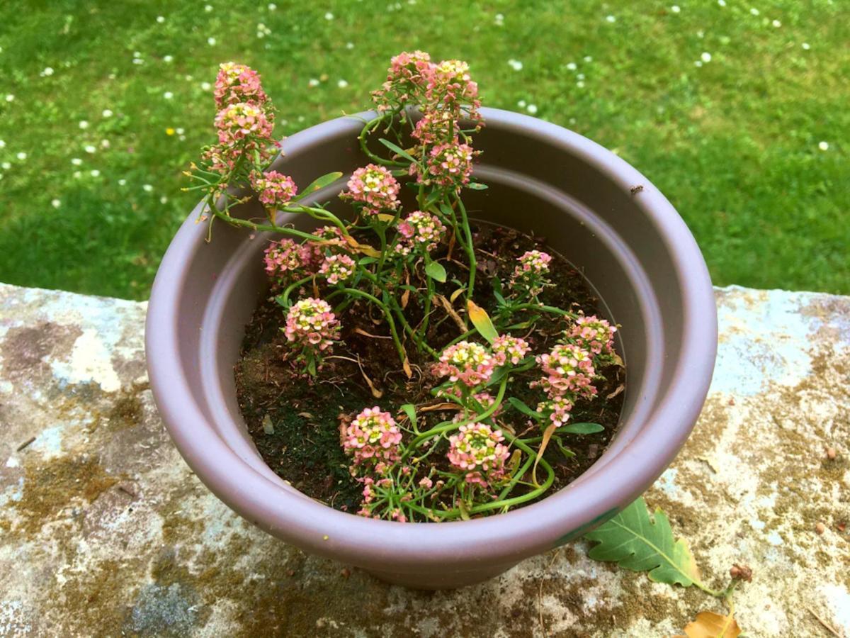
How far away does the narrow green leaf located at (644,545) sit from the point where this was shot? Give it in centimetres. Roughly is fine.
45
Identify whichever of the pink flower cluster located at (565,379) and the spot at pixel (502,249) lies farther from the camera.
spot at pixel (502,249)
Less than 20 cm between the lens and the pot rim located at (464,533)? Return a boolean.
False
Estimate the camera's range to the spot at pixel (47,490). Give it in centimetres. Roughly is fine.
47
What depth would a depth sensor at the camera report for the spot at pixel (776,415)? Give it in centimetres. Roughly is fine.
50
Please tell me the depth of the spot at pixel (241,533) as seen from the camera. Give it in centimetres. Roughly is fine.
46
